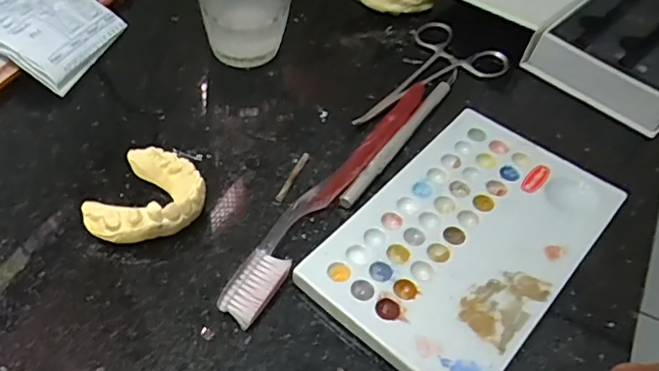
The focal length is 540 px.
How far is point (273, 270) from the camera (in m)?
0.276
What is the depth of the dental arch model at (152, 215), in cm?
27.0
